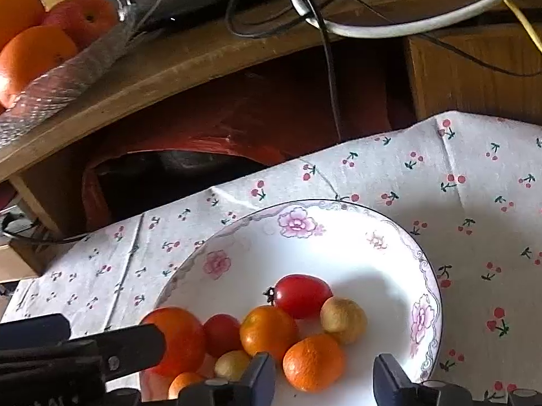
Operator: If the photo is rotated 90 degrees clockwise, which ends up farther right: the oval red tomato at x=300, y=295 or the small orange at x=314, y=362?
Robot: the oval red tomato
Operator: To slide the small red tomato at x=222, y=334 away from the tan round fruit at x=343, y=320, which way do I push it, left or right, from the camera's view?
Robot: left
